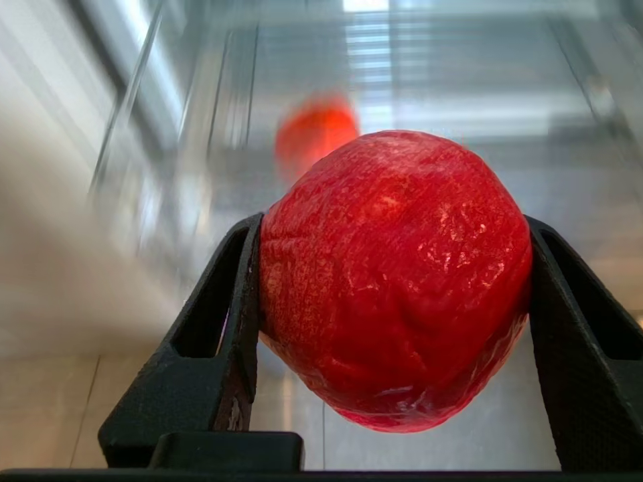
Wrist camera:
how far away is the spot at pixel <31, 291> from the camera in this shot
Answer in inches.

34

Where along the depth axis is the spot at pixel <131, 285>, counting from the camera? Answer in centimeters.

85

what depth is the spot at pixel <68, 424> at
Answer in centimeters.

114

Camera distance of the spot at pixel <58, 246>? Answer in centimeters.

73

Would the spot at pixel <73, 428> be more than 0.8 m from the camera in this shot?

yes

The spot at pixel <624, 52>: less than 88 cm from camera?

yes

